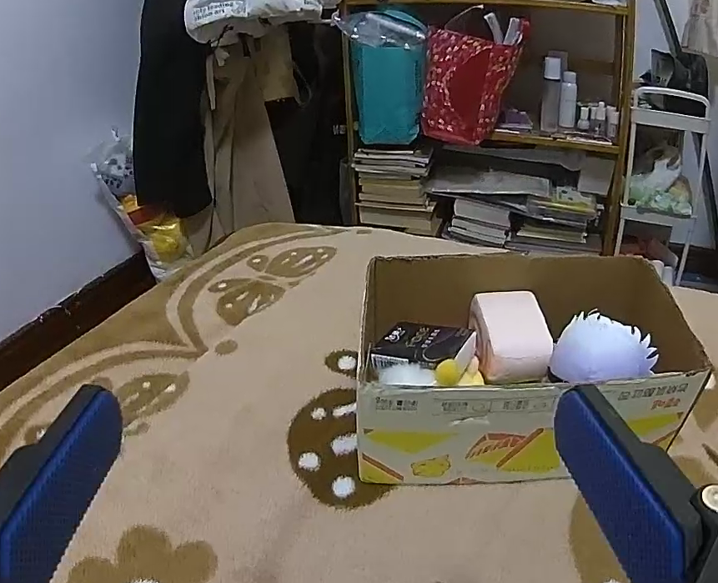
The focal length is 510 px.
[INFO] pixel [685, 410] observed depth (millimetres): 310
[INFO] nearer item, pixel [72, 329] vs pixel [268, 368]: pixel [268, 368]
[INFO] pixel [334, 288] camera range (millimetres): 594
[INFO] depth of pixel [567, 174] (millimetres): 1205
